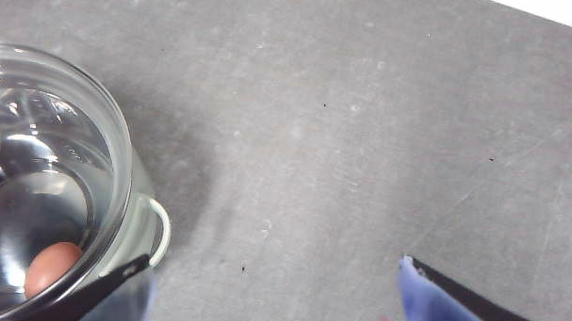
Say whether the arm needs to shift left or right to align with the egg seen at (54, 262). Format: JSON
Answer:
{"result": "left"}
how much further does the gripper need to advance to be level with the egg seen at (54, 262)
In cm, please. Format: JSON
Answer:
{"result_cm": 20.1}
